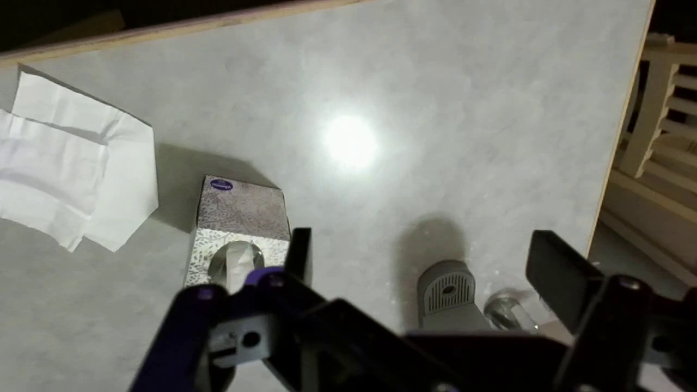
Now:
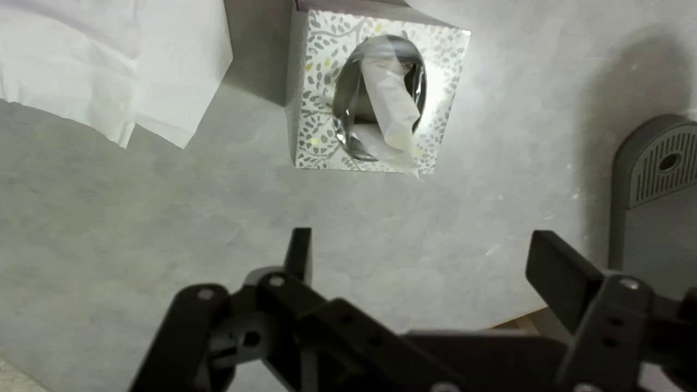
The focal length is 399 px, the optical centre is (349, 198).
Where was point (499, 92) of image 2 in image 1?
[339, 238]
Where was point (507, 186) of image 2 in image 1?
[345, 292]
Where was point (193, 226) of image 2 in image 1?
[112, 299]
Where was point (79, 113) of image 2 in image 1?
[41, 226]
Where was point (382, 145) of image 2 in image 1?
hidden
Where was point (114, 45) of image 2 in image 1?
[78, 205]
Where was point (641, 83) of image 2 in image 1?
[432, 241]
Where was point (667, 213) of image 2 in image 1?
[445, 323]
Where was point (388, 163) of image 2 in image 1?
hidden
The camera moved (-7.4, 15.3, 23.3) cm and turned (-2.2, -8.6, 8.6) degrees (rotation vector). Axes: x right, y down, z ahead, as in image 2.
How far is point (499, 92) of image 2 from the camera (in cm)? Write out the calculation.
Match in image 1: (339, 238)
Lens distortion: small
With the camera's turn undone = (339, 238) rotated by (2.2, 8.6, -8.6) degrees = (404, 219)
Parallax in y = 219 - 92 = 127 px
Pixels from centre = 219 - 198 = 21 px
Depth = (focal length * move down - pixels from centre * move ahead) / parallax = (399 * 15.3 - 21 * 23.3) / 127 = (6104.7 - 489.3) / 127 = 5615.4 / 127 = 44.2 cm
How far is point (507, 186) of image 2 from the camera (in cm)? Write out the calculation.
Match in image 1: (345, 292)
Lens distortion: small
With the camera's turn undone = (345, 292) rotated by (2.2, 8.6, -8.6) degrees = (418, 272)
Parallax in x = 418 - 507 = -89 px
Pixels from centre = 418 - 349 = 69 px
Depth = (focal length * move right - pixels from centre * move ahead) / parallax = (399 * (-7.4) - 69 * 23.3) / (-89) = (-2952.6 - 1607.7) / (-89) = -4560.3 / (-89) = 51.2 cm
